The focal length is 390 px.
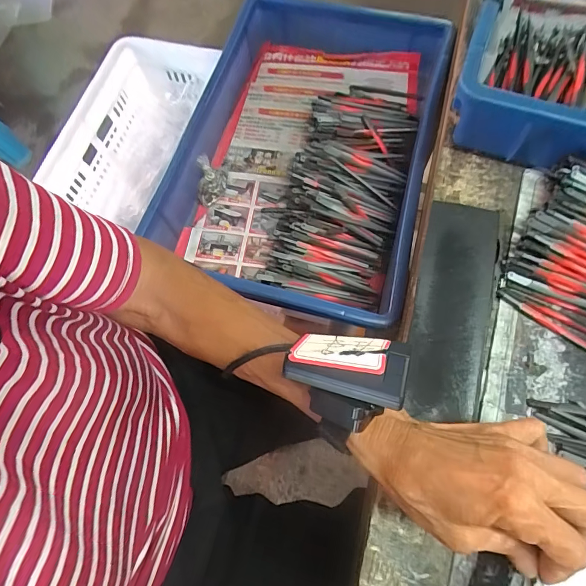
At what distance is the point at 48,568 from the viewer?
0.724ft

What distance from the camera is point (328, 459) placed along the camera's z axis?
2.853 feet

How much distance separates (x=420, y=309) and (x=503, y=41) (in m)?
0.280

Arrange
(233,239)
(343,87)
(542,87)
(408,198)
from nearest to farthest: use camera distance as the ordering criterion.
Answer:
(542,87) < (408,198) < (233,239) < (343,87)

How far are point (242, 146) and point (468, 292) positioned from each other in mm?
348

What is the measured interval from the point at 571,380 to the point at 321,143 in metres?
0.344

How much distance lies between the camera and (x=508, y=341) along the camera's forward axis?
31.4cm

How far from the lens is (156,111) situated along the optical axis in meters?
0.646

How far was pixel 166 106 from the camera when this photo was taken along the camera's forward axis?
636 millimetres

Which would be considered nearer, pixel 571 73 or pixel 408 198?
pixel 571 73

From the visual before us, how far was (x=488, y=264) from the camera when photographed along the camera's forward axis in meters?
0.324

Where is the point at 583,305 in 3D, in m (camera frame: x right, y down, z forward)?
(0.237, 0.010, 0.314)

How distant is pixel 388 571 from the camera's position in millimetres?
268

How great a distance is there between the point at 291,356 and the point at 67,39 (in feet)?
4.899

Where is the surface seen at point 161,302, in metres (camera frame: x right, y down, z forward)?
(-0.094, 0.007, 0.282)

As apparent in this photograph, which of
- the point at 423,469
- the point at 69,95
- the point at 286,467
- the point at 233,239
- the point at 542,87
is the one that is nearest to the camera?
the point at 423,469

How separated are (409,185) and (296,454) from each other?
670 mm

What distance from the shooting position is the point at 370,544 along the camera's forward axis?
27.3cm

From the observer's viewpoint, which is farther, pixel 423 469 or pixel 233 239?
pixel 233 239

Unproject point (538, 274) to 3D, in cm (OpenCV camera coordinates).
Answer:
(20.2, -1.6, 31.7)

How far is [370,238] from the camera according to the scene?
434 mm

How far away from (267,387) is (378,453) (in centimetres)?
8.7

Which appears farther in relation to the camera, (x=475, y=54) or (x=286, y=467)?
(x=286, y=467)
